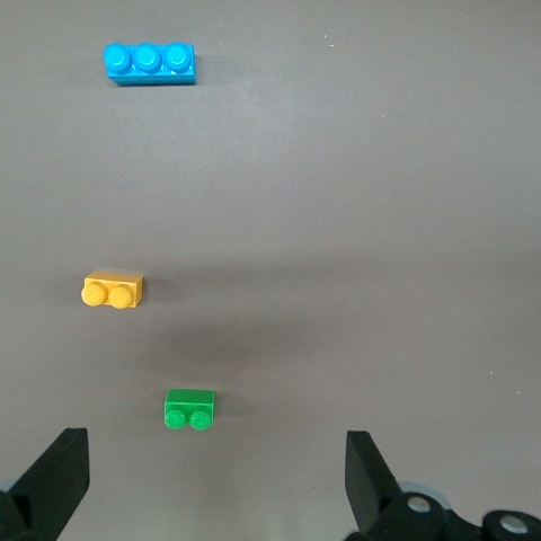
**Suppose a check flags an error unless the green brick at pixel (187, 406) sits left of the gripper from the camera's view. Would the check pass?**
Yes.

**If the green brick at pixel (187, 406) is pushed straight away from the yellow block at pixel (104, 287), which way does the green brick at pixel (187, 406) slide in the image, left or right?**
Right.

